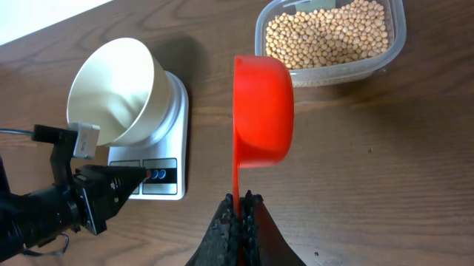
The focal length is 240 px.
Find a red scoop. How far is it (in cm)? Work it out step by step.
Pixel: (264, 110)
Endpoints: (233, 137), (292, 137)
Size in pixels = 292 - 233 = 59 px
Real size ≈ 2.5 cm
Depth = focal length * real size / size in pixels = 240 * 2.5 / 59 = 10.2 cm
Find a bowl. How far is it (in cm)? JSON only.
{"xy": [115, 86], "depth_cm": 41.2}
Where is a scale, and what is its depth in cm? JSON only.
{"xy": [172, 125], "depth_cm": 37.7}
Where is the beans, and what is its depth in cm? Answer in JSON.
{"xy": [326, 33], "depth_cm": 29.1}
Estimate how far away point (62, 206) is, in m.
0.264
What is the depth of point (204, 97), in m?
0.398
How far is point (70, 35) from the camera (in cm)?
60.5
